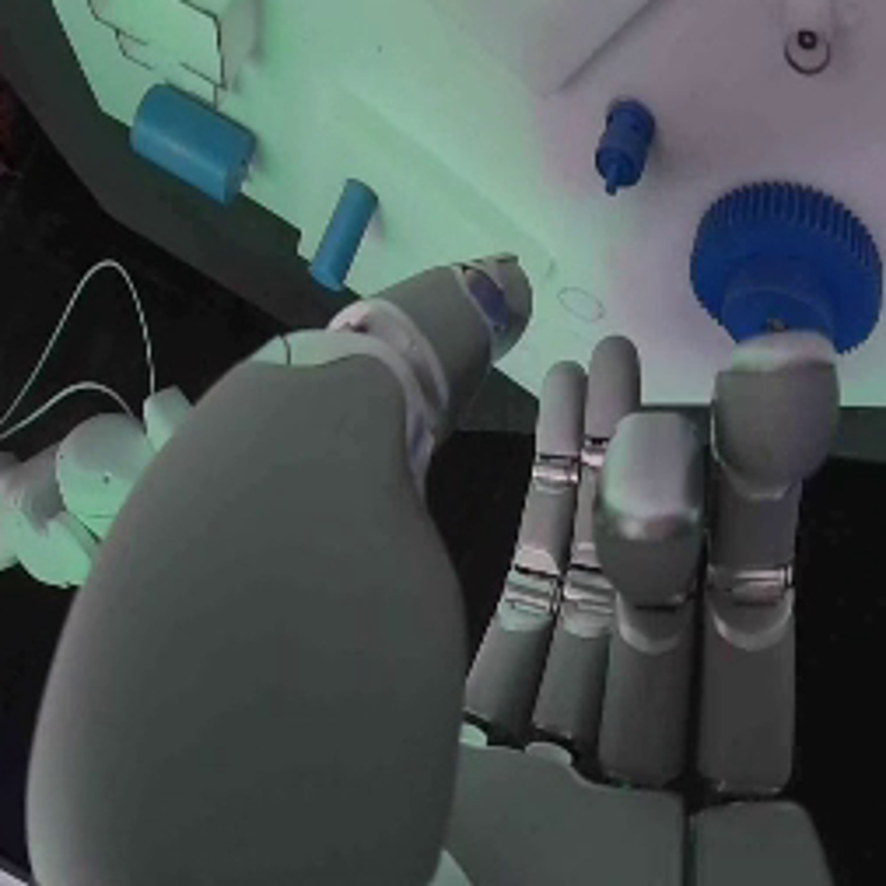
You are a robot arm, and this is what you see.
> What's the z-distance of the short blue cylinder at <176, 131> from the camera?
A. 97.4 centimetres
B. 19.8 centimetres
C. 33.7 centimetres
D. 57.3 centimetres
B
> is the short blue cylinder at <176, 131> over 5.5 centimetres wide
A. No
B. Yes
A
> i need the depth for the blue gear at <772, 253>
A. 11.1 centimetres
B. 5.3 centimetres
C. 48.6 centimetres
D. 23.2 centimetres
A
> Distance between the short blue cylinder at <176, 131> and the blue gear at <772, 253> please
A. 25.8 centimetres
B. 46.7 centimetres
A
